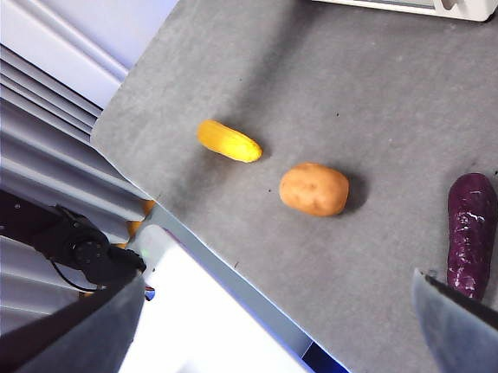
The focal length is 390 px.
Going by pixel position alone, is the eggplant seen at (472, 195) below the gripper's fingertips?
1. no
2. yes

1.

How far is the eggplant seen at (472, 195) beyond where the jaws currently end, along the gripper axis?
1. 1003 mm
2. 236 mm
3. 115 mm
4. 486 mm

2.

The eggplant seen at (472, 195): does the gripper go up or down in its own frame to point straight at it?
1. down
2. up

1.

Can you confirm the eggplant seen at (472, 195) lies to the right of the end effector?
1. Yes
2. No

1.

